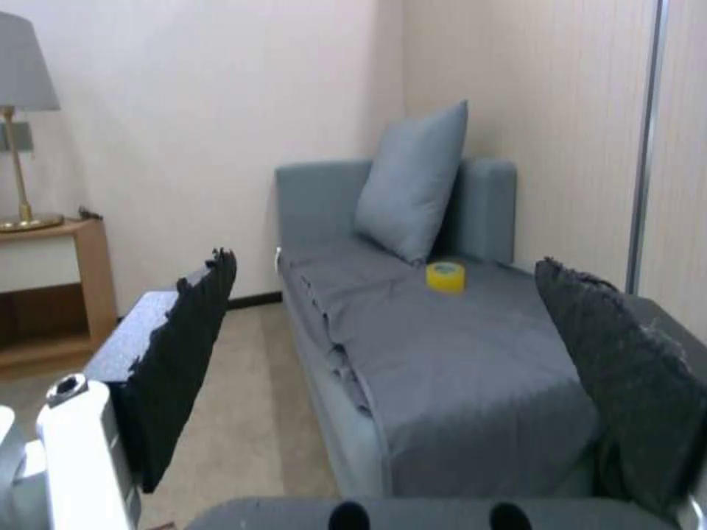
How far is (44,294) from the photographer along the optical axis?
1.611 metres

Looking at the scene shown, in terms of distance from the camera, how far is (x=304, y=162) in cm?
187.6

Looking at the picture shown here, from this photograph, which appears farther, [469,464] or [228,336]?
[228,336]

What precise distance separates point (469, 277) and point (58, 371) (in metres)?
1.644

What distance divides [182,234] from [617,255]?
1.819m

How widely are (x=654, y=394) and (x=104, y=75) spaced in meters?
2.092

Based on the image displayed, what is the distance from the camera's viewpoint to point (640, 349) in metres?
0.077

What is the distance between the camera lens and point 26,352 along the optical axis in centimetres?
146.1

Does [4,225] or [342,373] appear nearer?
[342,373]

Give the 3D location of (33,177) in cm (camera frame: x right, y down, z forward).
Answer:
(-145.0, -30.0, 161.4)

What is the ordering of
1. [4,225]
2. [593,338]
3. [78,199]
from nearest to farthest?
1. [593,338]
2. [4,225]
3. [78,199]

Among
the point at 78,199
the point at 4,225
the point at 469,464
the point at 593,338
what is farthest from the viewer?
the point at 78,199

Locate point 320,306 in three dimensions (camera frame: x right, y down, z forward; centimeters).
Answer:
(-9.2, 8.4, 99.8)

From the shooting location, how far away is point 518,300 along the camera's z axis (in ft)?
3.306

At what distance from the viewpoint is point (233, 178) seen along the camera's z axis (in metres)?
1.871

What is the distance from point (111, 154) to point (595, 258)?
200.1cm

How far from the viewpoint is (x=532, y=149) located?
1224 millimetres

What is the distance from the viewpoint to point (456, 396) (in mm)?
634

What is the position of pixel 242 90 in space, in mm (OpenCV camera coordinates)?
(-567, -672, 1821)

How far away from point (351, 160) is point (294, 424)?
1116 millimetres

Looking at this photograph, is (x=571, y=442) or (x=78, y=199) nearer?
(x=571, y=442)

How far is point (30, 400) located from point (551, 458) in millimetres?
1672

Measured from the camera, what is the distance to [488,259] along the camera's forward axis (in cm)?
132.0
